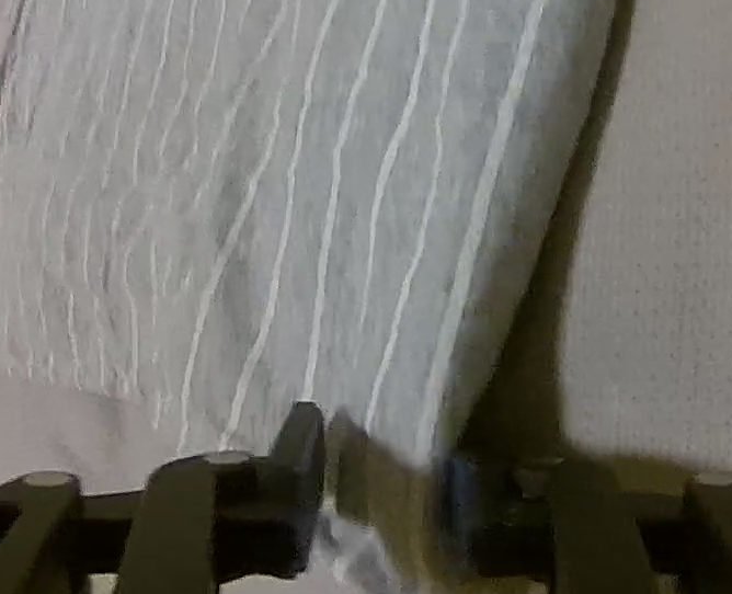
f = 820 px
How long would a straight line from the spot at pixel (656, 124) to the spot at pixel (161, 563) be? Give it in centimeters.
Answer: Around 11.4 cm
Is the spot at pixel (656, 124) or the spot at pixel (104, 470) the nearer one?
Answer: The spot at pixel (656, 124)
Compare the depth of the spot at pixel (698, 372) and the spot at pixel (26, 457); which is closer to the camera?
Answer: The spot at pixel (698, 372)
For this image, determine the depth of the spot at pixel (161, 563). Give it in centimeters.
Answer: Around 8.0 cm
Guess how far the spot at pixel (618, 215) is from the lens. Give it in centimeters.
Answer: Around 14.8 cm
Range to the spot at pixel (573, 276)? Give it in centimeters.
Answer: Around 15.6 cm
